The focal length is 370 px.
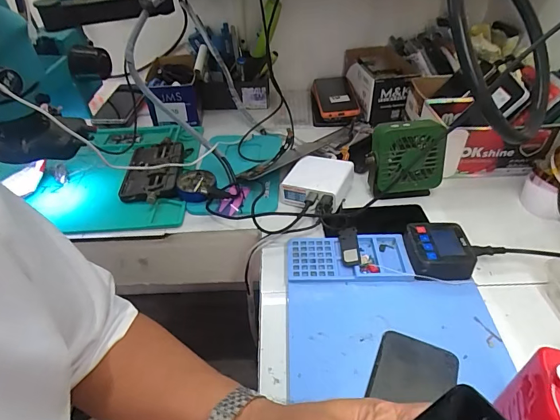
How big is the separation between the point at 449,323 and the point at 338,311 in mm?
117

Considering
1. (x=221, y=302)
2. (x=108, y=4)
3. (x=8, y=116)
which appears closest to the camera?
(x=8, y=116)

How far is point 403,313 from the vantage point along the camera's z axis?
0.403 metres

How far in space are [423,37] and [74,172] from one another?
68.0cm

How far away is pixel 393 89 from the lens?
0.690 meters

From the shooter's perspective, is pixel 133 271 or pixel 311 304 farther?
pixel 133 271

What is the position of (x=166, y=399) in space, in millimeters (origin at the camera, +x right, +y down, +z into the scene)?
(-91, 152, 298)

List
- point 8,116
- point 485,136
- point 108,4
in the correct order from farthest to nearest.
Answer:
point 108,4
point 485,136
point 8,116

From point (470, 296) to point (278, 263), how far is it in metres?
0.226

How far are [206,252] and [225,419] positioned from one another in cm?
30.0

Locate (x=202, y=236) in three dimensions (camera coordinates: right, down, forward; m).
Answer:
(-0.109, 0.037, 0.525)

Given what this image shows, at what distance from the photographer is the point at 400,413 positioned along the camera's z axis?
9.35 inches

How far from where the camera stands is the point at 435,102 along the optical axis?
616 millimetres

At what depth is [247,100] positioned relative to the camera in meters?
0.791

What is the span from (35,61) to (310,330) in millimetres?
469

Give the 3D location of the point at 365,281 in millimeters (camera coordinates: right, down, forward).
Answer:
(99, 83, 434)

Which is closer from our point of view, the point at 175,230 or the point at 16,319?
the point at 16,319

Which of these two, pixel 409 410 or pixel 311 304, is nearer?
pixel 409 410

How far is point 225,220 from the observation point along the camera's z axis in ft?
1.737

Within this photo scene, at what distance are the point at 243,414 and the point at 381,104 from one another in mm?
611

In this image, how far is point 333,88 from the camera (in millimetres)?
782

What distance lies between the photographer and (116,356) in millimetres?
340

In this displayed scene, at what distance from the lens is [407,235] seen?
0.463 m
